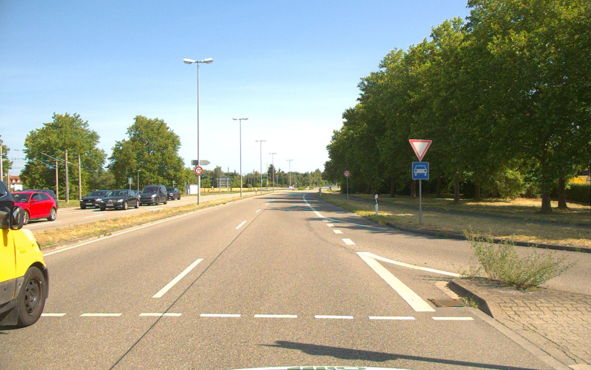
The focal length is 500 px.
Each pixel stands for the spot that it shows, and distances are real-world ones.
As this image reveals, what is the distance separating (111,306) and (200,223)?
14700 millimetres

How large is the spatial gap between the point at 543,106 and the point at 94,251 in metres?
24.2

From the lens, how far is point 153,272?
354 inches

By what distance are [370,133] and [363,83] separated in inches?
263

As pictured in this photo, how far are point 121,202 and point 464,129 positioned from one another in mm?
23455

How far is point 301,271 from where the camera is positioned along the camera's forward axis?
894 cm

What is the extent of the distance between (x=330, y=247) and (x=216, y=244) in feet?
10.0

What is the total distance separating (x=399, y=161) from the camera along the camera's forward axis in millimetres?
48991

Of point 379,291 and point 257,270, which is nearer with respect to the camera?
point 379,291

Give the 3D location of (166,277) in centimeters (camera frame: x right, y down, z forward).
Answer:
(-229, 156, 851)

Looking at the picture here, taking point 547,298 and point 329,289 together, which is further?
point 329,289

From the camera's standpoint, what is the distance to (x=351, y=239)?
14.7 m

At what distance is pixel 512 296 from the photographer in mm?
6654

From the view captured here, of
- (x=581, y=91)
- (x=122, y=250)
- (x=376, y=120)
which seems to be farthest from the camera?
(x=376, y=120)

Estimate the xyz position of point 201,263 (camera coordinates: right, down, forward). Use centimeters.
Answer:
(-200, 156, 1001)

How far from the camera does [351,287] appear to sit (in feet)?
25.1

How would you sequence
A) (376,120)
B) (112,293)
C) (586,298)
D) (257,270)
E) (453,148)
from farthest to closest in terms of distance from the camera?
(376,120)
(453,148)
(257,270)
(112,293)
(586,298)

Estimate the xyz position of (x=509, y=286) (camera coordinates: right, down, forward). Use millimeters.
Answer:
(3067, 1452, 7279)

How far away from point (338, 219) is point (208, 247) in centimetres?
1200

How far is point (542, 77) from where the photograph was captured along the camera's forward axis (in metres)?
28.6

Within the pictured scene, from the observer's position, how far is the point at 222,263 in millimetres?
9918

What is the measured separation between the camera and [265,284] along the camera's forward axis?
773cm

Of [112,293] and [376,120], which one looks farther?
[376,120]
